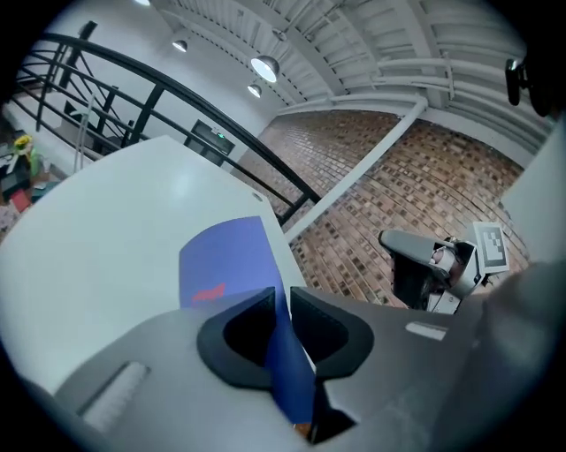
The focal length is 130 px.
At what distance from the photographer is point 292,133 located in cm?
265.2

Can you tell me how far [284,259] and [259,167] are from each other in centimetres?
316.9

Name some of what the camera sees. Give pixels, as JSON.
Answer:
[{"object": "blue cover", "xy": [225, 266]}]

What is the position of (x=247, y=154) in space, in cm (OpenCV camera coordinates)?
(-142.8, -278.1, 490.4)

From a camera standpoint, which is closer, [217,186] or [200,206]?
[200,206]

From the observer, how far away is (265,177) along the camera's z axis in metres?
2.580

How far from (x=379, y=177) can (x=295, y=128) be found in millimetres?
2519

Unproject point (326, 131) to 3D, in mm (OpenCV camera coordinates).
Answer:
(678, -1432, 1774)

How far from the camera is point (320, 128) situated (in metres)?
1.939

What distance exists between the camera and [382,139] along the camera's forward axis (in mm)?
1046

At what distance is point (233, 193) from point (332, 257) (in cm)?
86.8

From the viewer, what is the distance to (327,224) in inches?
45.78

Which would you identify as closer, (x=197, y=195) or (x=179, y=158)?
(x=197, y=195)

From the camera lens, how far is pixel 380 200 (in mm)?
896

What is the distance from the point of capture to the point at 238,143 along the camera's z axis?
16.538 ft

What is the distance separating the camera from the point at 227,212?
381 millimetres

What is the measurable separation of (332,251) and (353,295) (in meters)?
0.373
